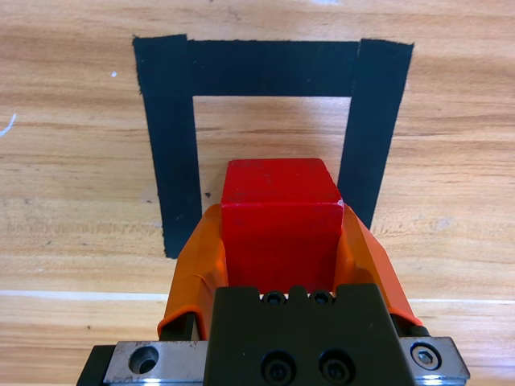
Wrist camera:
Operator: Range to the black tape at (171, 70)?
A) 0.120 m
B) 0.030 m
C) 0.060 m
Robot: A
